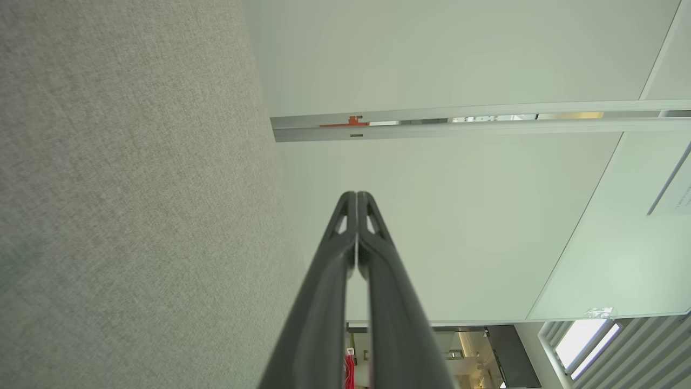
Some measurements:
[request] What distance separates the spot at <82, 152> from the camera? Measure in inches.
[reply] 5.1 in
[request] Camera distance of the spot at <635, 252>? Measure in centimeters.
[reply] 99.3 cm
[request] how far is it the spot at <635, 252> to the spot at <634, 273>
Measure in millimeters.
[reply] 161 mm
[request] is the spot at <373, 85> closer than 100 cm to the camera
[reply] yes
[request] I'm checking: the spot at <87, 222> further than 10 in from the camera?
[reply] no
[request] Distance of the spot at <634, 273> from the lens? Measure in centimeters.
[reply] 106.8 cm
